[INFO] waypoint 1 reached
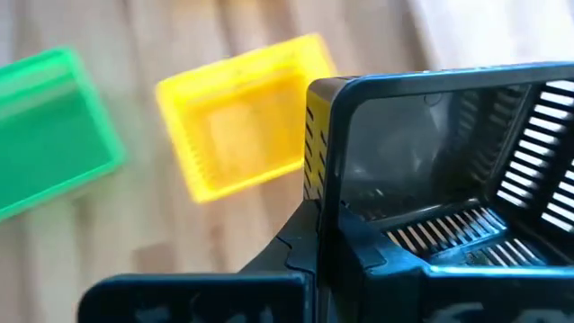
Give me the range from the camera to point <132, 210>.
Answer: It's roughly 29.3 centimeters from the lens.
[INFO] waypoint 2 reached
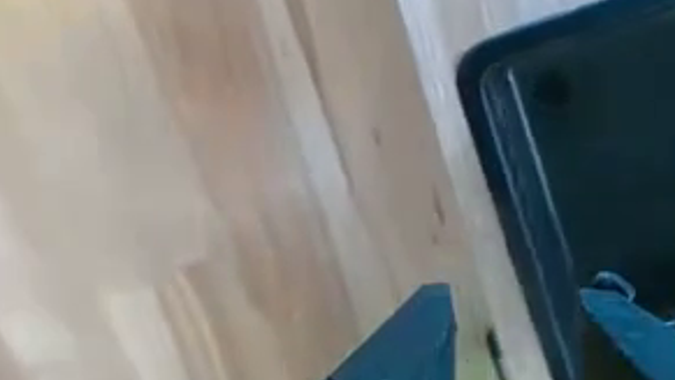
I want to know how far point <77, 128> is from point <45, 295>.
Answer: Estimated: 5.7 centimeters.
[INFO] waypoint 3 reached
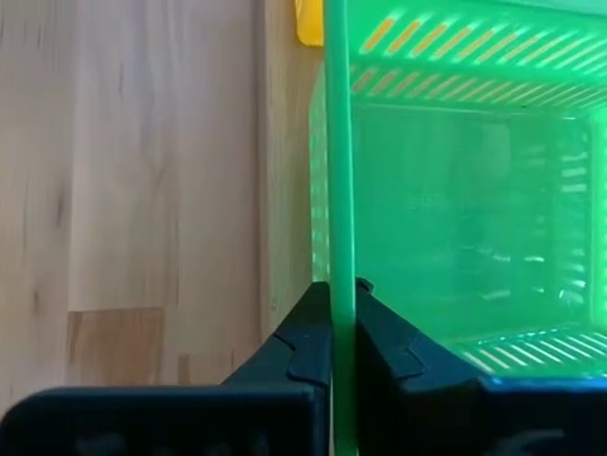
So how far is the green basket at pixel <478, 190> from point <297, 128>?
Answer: Around 9.5 centimeters, point to point.
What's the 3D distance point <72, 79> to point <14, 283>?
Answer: That's roughly 9.0 centimeters.
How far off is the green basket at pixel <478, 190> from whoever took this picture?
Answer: Maybe 20.1 centimeters.
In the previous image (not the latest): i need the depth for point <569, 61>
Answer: Roughly 18.2 centimeters from the viewpoint.
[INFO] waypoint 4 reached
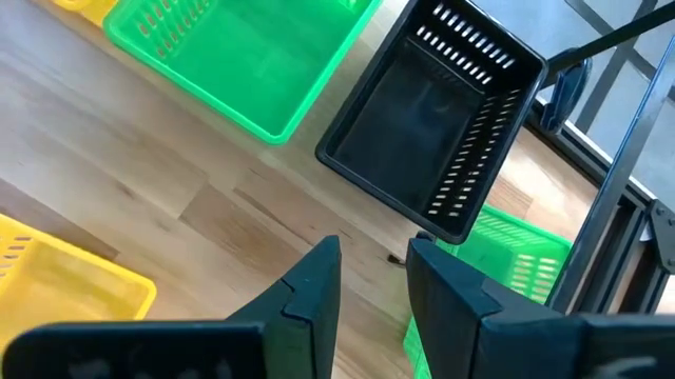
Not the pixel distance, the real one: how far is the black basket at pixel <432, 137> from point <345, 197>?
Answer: Roughly 9.4 centimeters.
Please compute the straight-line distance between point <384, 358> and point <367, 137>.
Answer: roughly 20.1 centimeters
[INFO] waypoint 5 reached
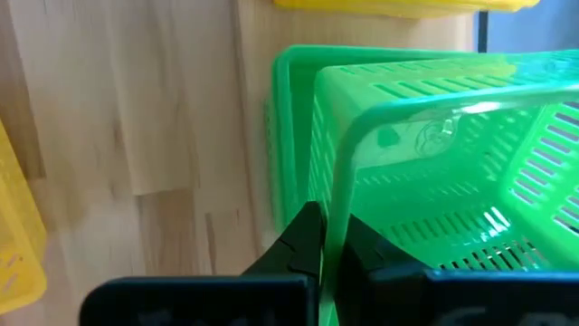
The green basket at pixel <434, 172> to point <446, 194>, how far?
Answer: The distance is about 1.7 centimeters.
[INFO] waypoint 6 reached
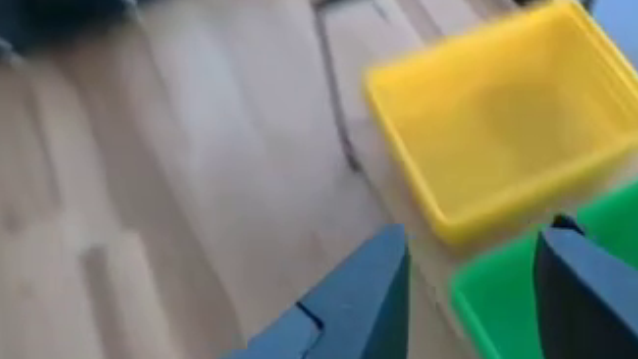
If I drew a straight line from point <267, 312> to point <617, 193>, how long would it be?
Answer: I get 24.3 centimeters.
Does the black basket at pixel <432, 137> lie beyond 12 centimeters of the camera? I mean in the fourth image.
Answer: Yes.
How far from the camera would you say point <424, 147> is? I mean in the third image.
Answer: It's about 19.3 centimeters away.
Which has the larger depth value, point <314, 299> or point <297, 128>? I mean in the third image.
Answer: Point <297, 128>.
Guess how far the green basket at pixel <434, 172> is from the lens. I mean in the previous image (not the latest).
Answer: About 18.3 centimeters from the camera.
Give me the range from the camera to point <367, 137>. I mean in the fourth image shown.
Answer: Roughly 27.5 centimeters.
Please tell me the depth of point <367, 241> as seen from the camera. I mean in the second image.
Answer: I'd say 25.1 centimeters.
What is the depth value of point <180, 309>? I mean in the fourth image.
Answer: About 27.4 centimeters from the camera.
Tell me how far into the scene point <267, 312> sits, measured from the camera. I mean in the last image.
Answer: Its depth is about 44.8 centimeters.
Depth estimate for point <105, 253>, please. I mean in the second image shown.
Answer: Looks like 25.3 centimeters.
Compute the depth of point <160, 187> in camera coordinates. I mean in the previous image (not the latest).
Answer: 20.3 centimeters.
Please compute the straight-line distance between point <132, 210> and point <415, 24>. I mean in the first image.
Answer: I'd say 39.2 centimeters.
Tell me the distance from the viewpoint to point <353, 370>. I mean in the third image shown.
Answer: Around 8.2 centimeters.
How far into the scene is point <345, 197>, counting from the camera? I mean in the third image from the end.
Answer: That's 31.8 centimeters.
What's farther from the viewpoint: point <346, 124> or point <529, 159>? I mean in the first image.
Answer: That's point <529, 159>.
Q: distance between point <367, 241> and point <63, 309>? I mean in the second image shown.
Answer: I get 10.1 centimeters.
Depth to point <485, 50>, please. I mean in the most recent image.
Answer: Looks like 44.6 centimeters.
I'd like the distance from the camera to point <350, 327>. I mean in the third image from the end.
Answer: Estimated at 30.7 centimeters.
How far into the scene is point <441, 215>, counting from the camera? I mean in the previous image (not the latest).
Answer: Estimated at 18.3 centimeters.
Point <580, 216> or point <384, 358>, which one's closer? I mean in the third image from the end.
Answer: point <384, 358>
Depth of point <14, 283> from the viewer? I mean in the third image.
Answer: 16.0 centimeters.
